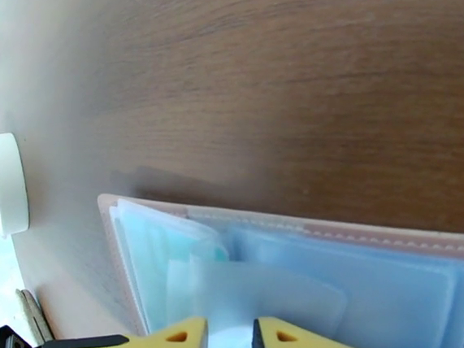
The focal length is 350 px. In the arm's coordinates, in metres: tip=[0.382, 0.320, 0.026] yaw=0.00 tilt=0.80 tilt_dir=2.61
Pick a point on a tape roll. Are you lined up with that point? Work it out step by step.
Tape roll: at (8, 195)
Going straight down, the gripper lands at: (264, 313)
Error right in the picture ≈ -0.310 m
Error up in the picture ≈ -0.014 m (as if seen from straight overhead; perspective puts the point's pixel above the landing spot)
Picture right, in the arm's axes = (cos(yaw), sin(yaw)) = (cos(0.00), sin(0.00)) = (1.000, 0.000)
Picture up, in the arm's axes = (-sin(yaw), cos(yaw)) = (0.000, 1.000)
Move = error right × picture right + error up × picture up = -0.310 × (1.000, 0.000) + (-0.014) × (0.000, 1.000) = (-0.310, -0.014) m
New position = tip + move = (0.382, 0.320) + (-0.310, -0.014) = (0.072, 0.306) m
Length of the move = √((-0.310)² + (-0.014)²) = 0.310 m
Lined up (within 0.02 m)? 0.310 ≥ 0.02, so no
